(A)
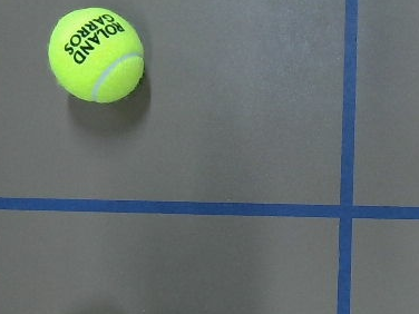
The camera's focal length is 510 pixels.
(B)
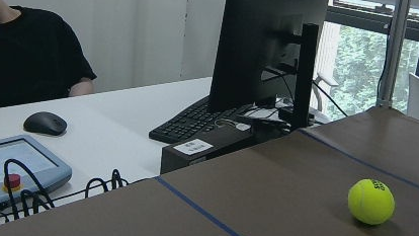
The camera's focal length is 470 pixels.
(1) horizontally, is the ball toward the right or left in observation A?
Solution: left
